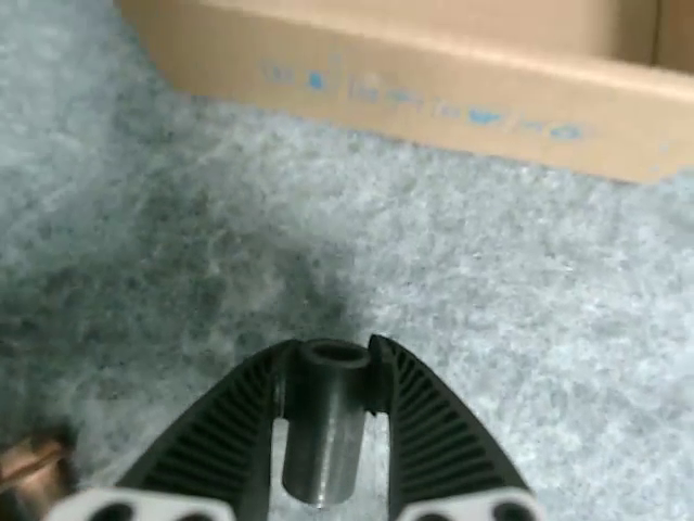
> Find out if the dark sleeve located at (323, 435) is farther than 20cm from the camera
nope
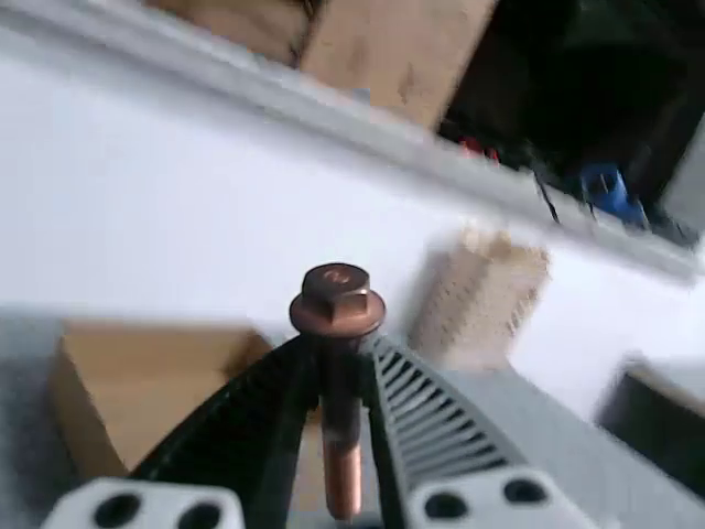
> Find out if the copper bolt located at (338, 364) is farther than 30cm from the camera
nope
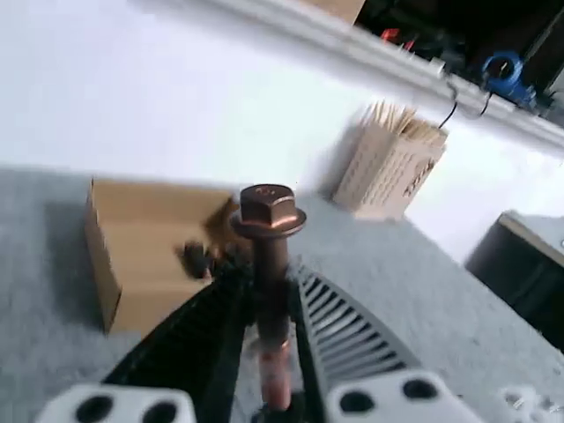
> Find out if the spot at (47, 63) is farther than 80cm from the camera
nope
